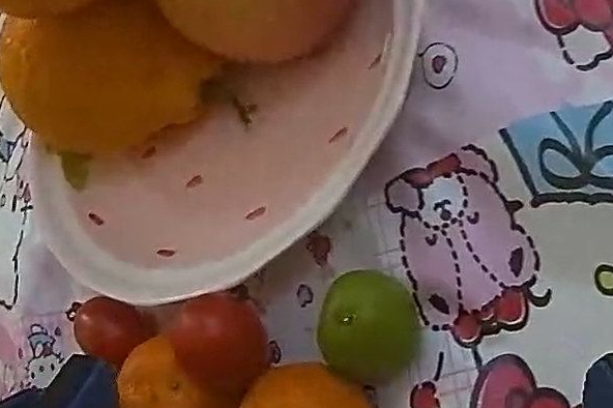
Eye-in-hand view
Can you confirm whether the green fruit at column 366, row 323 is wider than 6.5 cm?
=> no
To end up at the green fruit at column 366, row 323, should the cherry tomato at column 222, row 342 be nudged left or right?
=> right
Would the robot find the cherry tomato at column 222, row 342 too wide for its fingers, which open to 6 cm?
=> no
